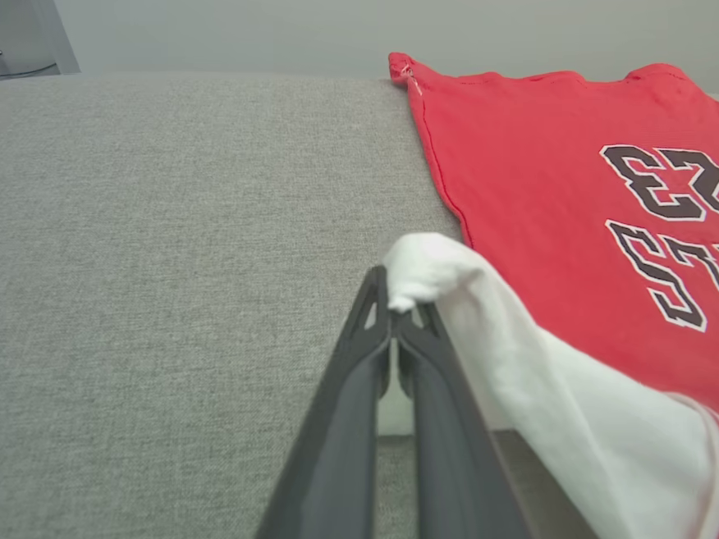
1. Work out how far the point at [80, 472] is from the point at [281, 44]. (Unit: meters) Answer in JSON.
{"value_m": 0.563}
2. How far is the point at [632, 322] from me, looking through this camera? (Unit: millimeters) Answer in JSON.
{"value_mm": 174}
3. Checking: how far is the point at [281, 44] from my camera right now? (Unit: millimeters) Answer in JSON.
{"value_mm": 546}
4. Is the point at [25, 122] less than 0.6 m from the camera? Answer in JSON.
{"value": true}
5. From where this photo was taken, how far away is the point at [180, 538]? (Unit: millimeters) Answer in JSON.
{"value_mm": 123}
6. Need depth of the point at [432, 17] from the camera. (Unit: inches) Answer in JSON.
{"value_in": 20.8}
